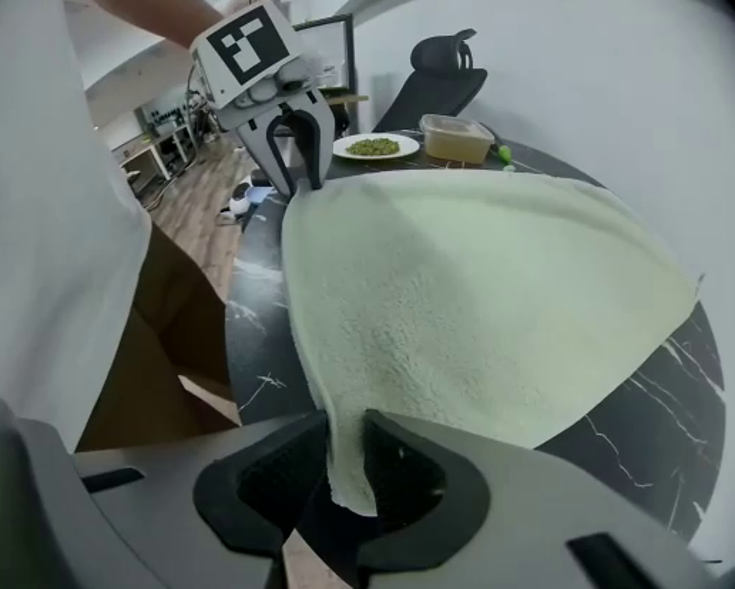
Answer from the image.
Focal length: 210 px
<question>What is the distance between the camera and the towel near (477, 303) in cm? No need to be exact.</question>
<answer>14 centimetres</answer>
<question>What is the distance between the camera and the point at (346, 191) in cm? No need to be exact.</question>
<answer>22 centimetres</answer>
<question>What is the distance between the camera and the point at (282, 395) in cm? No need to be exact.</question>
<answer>11 centimetres</answer>
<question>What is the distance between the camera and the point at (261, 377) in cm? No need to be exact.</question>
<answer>12 centimetres</answer>
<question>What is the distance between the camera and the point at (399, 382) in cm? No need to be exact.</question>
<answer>12 centimetres</answer>
